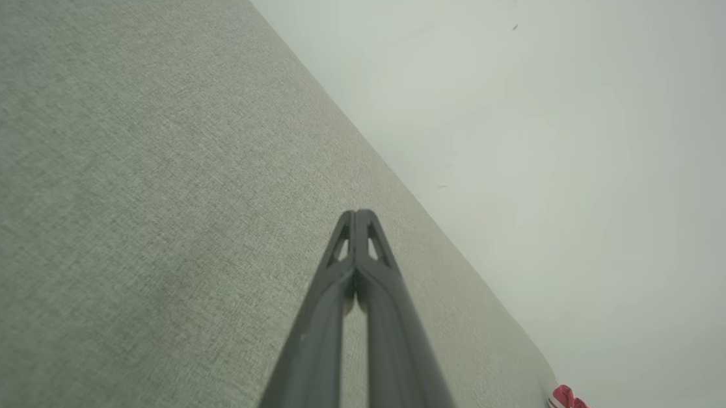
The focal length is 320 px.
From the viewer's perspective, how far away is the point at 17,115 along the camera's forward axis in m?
0.127

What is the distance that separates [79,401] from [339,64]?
1.771ft

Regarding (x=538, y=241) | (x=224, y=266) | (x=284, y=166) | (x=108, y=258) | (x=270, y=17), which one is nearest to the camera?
(x=108, y=258)

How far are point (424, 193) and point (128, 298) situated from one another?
0.577 meters

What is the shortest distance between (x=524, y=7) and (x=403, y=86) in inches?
8.27

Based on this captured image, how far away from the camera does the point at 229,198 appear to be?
198mm

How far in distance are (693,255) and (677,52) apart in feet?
1.495

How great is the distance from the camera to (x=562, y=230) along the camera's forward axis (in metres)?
0.672

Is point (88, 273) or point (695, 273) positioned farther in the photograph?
point (695, 273)

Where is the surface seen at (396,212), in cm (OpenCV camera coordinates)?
(4.3, 1.2, 41.4)

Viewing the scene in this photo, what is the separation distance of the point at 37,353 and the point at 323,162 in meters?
0.256

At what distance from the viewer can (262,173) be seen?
9.28 inches

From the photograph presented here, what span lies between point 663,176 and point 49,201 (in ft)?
2.778

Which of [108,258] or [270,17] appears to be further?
[270,17]

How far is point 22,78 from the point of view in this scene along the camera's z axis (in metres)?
0.136

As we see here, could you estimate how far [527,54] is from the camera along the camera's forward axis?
51.2 centimetres

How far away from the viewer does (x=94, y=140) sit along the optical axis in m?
0.149

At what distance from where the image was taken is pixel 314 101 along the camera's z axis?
0.390 metres

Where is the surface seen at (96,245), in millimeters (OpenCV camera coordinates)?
(-115, 18, 130)

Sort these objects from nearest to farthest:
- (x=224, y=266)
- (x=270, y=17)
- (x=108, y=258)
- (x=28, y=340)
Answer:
(x=28, y=340)
(x=108, y=258)
(x=224, y=266)
(x=270, y=17)

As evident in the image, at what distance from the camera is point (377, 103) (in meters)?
0.571

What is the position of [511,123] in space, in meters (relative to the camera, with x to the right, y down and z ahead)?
(0.263, -0.142, 0.570)

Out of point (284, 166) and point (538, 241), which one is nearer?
point (284, 166)
